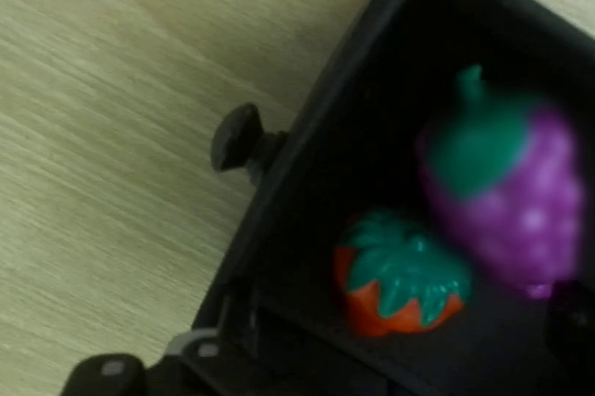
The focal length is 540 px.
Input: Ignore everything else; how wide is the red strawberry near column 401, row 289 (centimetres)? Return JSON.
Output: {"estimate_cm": 3.7}
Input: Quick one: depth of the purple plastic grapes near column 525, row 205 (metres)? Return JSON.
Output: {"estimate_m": 0.144}
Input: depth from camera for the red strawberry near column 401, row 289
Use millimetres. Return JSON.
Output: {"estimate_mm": 168}
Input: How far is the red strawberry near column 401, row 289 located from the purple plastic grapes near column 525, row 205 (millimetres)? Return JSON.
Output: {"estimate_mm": 45}
